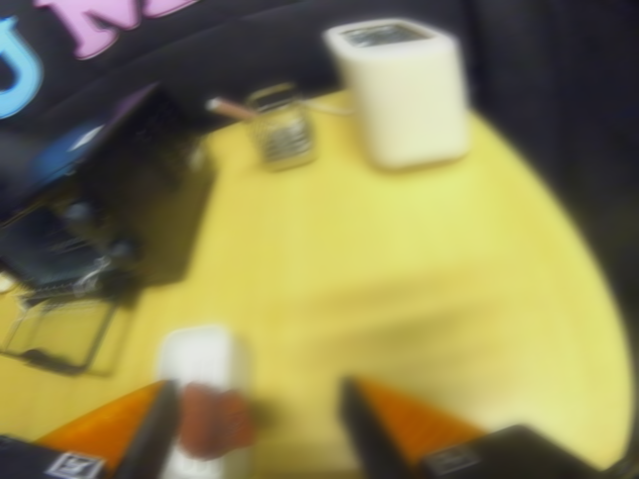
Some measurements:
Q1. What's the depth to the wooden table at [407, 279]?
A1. 276 mm

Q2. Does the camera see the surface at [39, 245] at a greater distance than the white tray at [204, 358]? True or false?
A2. true

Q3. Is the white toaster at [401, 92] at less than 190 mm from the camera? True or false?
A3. false

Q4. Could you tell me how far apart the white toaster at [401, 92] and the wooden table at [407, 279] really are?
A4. 198 mm

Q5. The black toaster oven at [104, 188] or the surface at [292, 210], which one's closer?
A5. the black toaster oven at [104, 188]

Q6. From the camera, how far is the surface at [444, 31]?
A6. 601 mm

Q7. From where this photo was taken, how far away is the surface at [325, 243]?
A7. 328 mm

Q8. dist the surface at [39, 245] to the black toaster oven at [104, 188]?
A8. 332 mm

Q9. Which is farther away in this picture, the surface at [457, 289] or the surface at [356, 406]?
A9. the surface at [457, 289]

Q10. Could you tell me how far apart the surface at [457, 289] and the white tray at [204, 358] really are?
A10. 219 mm

